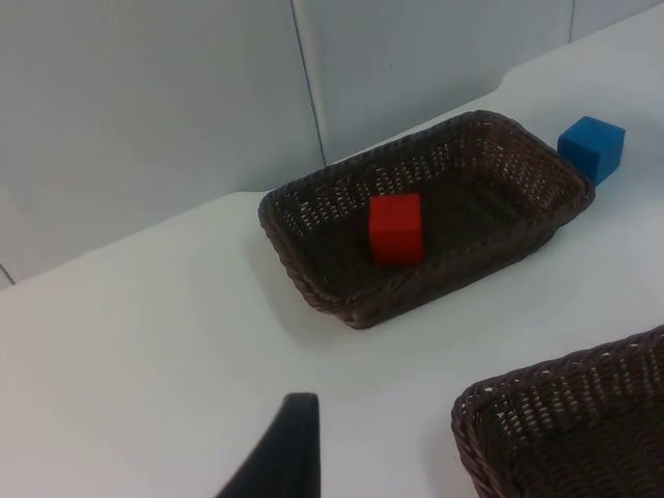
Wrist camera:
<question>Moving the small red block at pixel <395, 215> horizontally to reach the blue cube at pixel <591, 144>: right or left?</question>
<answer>right</answer>
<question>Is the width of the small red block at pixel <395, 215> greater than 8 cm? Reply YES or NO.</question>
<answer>NO</answer>
